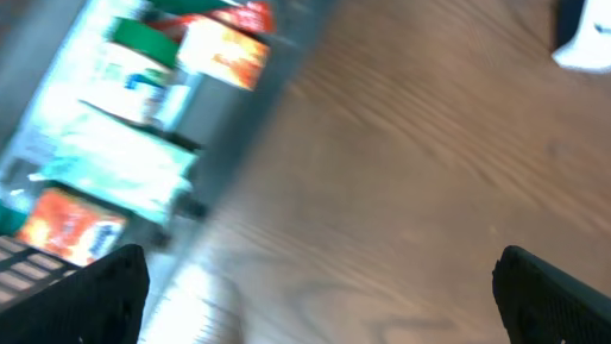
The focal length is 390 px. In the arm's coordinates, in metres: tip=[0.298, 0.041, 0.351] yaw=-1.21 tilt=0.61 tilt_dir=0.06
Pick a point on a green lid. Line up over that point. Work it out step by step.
Green lid: at (133, 35)
Spot straight below the gripper: (253, 197)
Offset right in the picture ≈ -0.115 m
Offset up in the picture ≈ 0.148 m
Picture right, in the arm's axes = (cos(yaw), sin(yaw)) = (cos(-1.21), sin(-1.21)) = (0.353, -0.936)
Picture up, in the arm's axes = (-sin(yaw), cos(yaw)) = (0.936, 0.353)
Move = offset right · picture right + offset up · picture up = -0.115 · (0.353, -0.936) + 0.148 · (0.936, 0.353) = (0.098, 0.160) m
Target = tip + move = (0.298, 0.041) + (0.098, 0.160) = (0.396, 0.201) m
Distance to move = √(0.098² + 0.160²) = 0.188 m
Lined up before the move (within 0.02 m)? 0.188 ≥ 0.02, so no
